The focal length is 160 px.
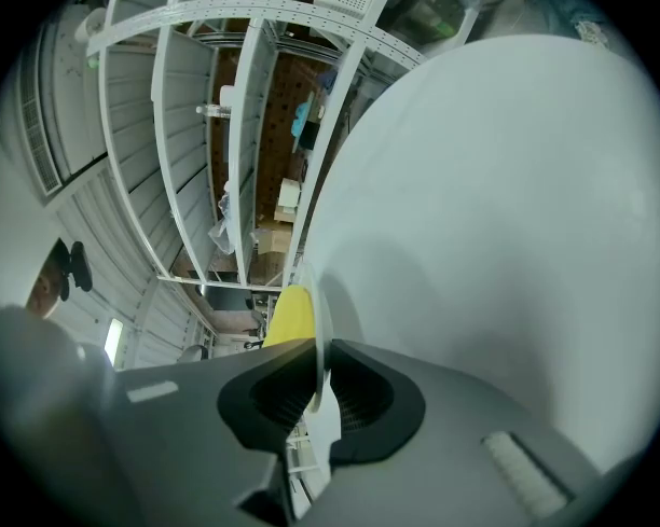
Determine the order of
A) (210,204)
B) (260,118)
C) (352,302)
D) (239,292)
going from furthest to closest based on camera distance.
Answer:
(239,292)
(210,204)
(260,118)
(352,302)

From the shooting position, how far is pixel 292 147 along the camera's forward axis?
1.138 m

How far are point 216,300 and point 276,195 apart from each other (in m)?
1.759

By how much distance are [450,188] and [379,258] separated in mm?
65

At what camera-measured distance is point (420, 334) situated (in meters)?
0.075

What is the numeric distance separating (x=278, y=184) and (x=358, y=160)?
57.34 inches

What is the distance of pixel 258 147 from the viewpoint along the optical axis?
1028 mm

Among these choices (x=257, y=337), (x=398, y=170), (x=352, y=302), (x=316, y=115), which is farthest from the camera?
(x=257, y=337)

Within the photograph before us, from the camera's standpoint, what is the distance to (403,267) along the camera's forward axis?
0.092 metres

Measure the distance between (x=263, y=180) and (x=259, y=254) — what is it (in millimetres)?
1022

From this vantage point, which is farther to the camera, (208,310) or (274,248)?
(208,310)

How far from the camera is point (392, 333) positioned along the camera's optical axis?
0.094 m

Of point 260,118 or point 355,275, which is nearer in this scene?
point 355,275

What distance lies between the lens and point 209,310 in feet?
10.693

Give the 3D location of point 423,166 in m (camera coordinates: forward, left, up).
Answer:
(0.078, -0.053, 0.055)

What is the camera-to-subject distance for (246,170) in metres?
0.991

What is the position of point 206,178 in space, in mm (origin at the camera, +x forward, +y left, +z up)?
(1101, 1052, 726)

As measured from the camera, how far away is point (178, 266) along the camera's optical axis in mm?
1982

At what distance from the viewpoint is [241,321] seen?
3.868 m

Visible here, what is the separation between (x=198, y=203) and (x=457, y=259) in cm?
159.5

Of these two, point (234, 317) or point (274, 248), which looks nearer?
point (274, 248)

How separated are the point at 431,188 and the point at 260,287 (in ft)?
5.556

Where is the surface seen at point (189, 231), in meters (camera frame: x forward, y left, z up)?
(0.989, 1.054, 0.240)
